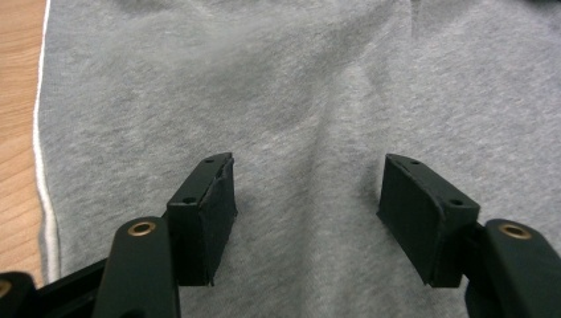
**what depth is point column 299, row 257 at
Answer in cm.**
8.6 cm.

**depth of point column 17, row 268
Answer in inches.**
3.8 in.

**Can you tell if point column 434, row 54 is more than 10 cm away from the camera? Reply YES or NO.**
YES.

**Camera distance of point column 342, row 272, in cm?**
8.1 cm.

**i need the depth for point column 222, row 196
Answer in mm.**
81 mm.

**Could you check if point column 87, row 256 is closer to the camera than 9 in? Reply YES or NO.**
YES.

